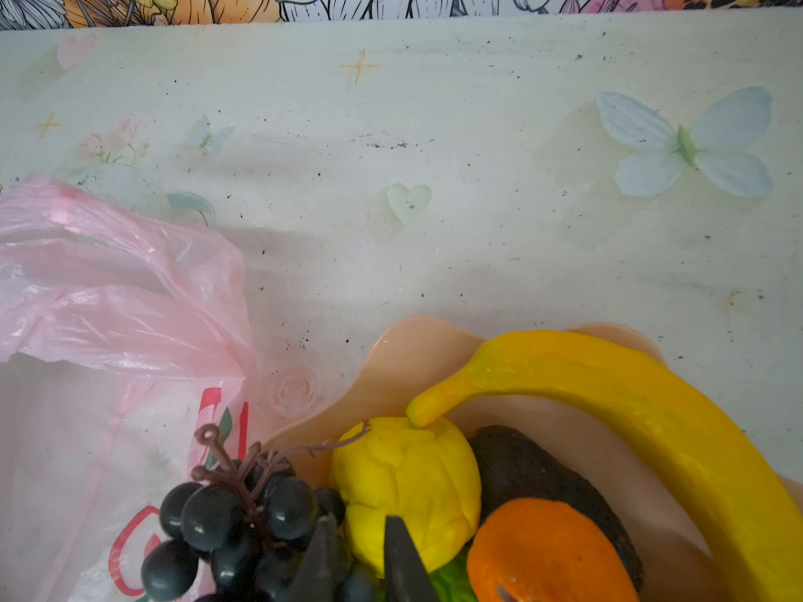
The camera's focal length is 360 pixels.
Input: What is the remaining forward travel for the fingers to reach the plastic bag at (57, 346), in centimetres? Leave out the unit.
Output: 8.3
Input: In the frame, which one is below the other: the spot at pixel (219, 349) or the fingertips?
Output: the fingertips
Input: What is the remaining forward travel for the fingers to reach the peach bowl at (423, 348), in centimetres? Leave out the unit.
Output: 9.4
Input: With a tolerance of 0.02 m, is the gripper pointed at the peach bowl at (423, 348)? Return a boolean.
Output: false
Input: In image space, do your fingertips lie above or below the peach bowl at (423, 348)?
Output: below
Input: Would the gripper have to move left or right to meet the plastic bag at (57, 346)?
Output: left
